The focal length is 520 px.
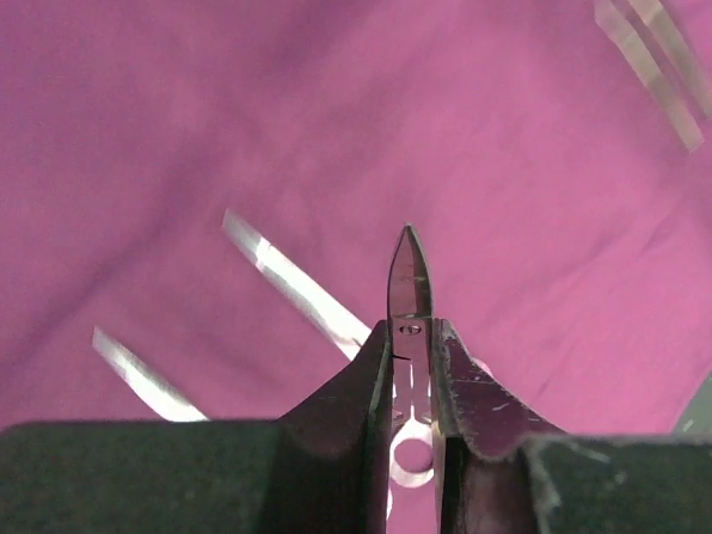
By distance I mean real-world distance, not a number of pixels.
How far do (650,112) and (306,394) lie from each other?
0.854ft

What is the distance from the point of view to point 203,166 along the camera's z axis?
0.223 meters

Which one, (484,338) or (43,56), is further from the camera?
(484,338)

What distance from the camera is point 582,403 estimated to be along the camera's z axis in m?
0.292

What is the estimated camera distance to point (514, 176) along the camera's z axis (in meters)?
0.270

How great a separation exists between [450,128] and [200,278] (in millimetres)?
139

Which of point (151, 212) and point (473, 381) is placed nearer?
point (473, 381)

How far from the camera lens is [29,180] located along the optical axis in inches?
8.06

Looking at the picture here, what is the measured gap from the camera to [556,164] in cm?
27.7

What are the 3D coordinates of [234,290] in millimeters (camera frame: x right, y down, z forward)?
(-51, 10, 229)

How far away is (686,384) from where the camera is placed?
0.318 m

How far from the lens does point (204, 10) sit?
0.719 ft

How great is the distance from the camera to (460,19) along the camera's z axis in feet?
0.835

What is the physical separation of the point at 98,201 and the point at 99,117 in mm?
32

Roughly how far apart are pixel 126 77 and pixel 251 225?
2.93 inches

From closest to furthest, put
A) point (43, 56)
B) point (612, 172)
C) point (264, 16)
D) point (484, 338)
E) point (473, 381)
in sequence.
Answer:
point (473, 381) < point (43, 56) < point (264, 16) < point (484, 338) < point (612, 172)

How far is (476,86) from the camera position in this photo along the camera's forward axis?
25.9 centimetres

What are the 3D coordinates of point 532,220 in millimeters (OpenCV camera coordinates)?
(97, -26, 274)

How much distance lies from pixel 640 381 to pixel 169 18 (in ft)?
1.048

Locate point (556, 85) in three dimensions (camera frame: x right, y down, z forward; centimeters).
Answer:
(11.1, -10.1, 27.5)

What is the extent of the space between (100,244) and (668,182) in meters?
0.313

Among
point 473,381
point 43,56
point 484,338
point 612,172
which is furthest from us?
point 612,172

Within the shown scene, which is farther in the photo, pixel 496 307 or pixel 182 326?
pixel 496 307
